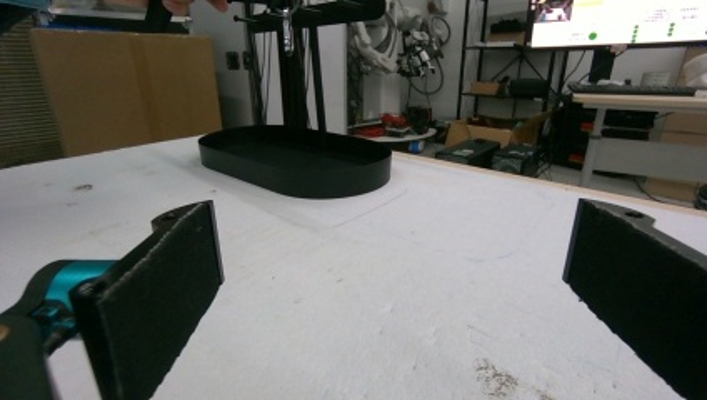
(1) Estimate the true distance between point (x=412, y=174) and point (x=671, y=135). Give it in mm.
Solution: around 1838 mm
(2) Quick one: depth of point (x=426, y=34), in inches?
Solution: around 130.7 in
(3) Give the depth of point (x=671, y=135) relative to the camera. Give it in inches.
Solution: around 64.4 in
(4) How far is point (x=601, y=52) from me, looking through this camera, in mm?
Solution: around 1473 mm
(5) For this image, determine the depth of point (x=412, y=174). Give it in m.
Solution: around 0.443 m
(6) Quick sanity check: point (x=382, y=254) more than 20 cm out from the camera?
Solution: yes
